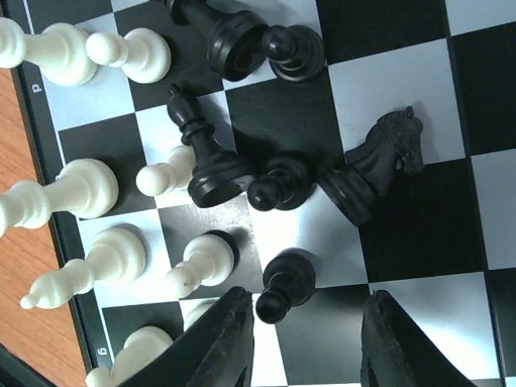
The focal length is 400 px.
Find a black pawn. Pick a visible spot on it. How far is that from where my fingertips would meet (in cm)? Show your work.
Where the fingertips would meet: at (312, 304), depth ≈ 9.6 cm
Black pawn: at (284, 288), depth ≈ 10.7 cm
Ahead = object depth - fingertip depth = 10.7 - 9.6 = 1.1 cm
Right of the fingertips ≈ -0.8 cm
Down from the fingertips ≈ 0.0 cm
Total distance = sqrt(ahead^2 + right^2 + down^2) = sqrt(1.1^2 + (-0.8)^2 + 0.0^2) = 1.4 cm
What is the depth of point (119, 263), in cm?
12.3
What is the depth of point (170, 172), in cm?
10.6
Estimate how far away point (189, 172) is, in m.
0.113
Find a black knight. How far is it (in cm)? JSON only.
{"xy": [380, 167], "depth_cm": 9.9}
